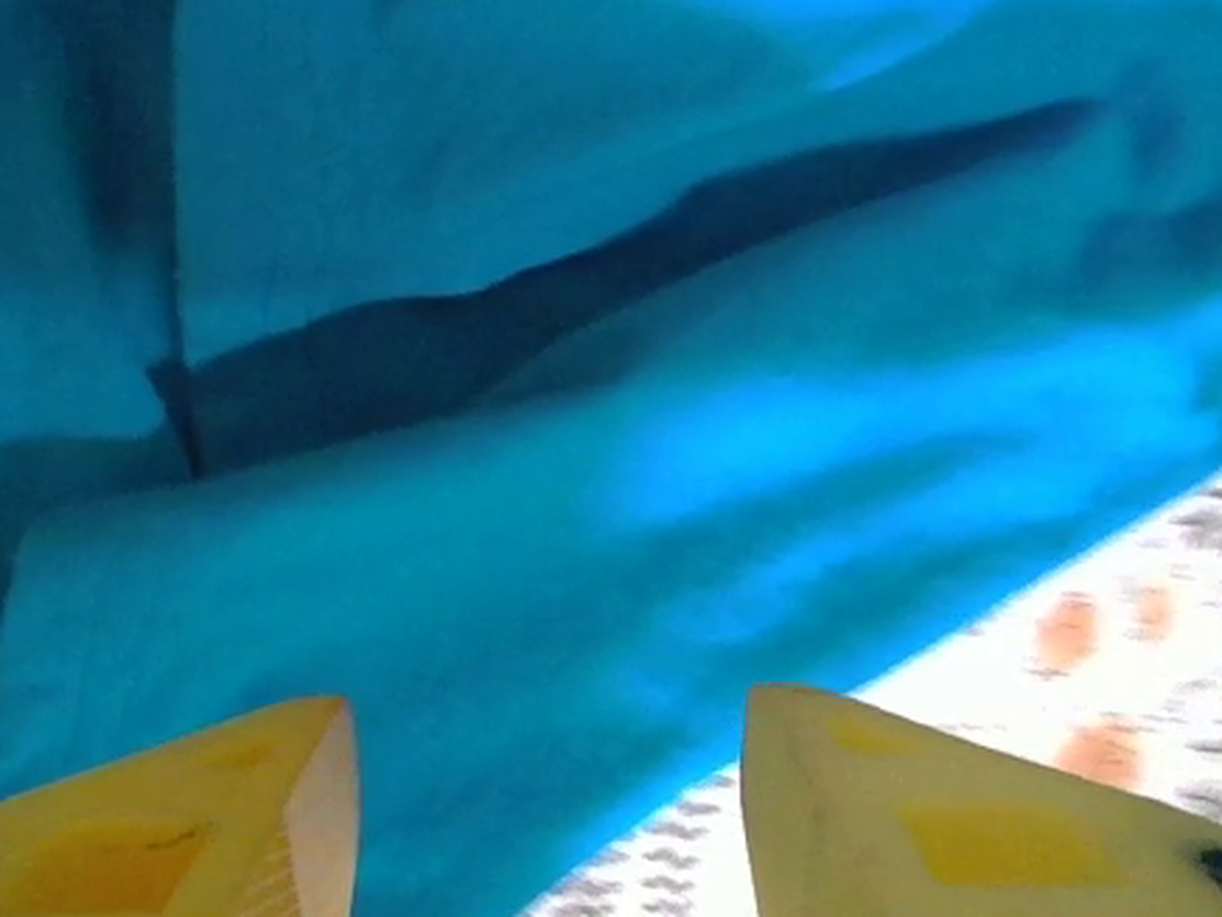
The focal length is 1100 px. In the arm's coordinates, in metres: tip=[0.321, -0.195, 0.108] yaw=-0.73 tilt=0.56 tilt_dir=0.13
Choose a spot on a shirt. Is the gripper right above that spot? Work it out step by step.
Shirt: pixel (550, 234)
Going straight down, the gripper lands at: (363, 564)
Error right in the picture ≈ 0.032 m
Error up in the picture ≈ 0.049 m
Picture right, in the arm's axes = (cos(yaw), sin(yaw)) = (cos(-0.73), sin(-0.73)) = (0.745, -0.667)
Picture up, in the arm's axes = (-sin(yaw), cos(yaw)) = (0.667, 0.745)
Move = error right × picture right + error up × picture up = 0.032 × (0.745, -0.667) + 0.049 × (0.667, 0.745) = (0.057, 0.015) m
Target = tip + move = (0.321, -0.195) + (0.057, 0.015) = (0.378, -0.180) m
Length of the move = √(0.057² + 0.015²) = 0.059 m
Lined up (within 0.02 m)? 0.059 ≥ 0.02, so no
